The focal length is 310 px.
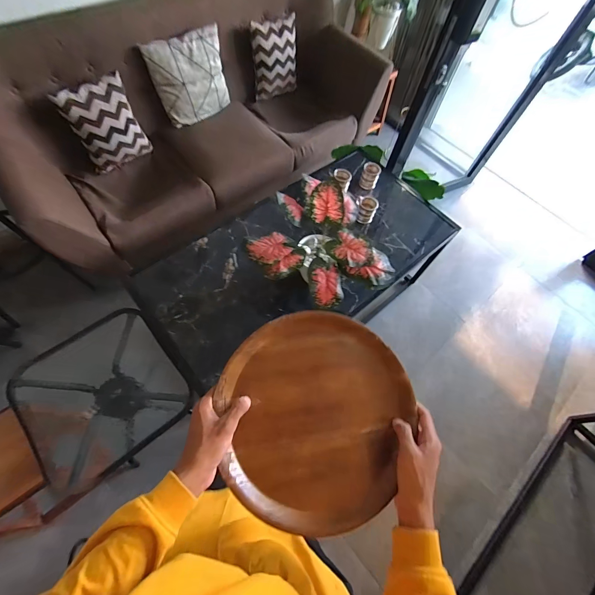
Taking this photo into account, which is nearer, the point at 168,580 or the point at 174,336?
the point at 168,580

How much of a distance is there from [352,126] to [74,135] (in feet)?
4.555

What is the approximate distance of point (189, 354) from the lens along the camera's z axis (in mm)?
1012

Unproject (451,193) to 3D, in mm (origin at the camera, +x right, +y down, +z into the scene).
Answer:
(1127, -761, 2258)

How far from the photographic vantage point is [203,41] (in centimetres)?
136.8

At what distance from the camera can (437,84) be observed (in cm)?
123.5

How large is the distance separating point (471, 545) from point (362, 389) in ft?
4.175

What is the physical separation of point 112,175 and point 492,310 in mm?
2135

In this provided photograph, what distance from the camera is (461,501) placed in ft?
4.308

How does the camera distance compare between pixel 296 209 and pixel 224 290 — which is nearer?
pixel 296 209

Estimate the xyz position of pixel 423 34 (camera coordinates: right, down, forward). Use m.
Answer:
(0.887, -1.844, 2.167)

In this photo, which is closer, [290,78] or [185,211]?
[185,211]

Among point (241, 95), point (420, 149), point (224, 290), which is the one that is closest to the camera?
point (224, 290)

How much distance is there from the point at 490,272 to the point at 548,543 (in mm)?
1317

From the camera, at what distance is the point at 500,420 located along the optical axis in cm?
145.2

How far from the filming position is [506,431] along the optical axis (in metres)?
1.412

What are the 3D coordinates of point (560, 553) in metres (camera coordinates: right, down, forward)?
(0.996, 0.967, 1.169)

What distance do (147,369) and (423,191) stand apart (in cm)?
144.7

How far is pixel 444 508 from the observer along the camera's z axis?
1.319 m

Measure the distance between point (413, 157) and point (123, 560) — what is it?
9.361 feet

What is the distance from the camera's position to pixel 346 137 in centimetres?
179.0

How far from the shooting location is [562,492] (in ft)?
4.365

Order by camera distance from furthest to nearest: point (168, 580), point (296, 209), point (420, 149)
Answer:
point (420, 149) → point (296, 209) → point (168, 580)
